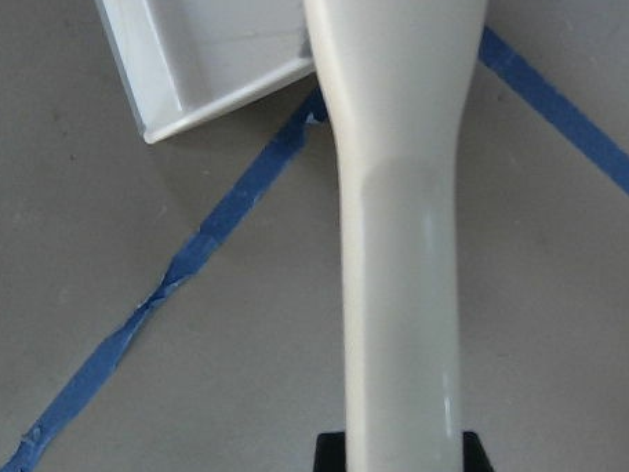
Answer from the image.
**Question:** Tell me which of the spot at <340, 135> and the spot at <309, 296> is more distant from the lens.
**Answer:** spot at <309, 296>

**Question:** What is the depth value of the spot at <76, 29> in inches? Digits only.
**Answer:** 8.7

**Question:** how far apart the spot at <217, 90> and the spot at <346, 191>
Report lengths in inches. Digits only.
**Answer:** 4.6

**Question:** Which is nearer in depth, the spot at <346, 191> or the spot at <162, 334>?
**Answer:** spot at <346, 191>

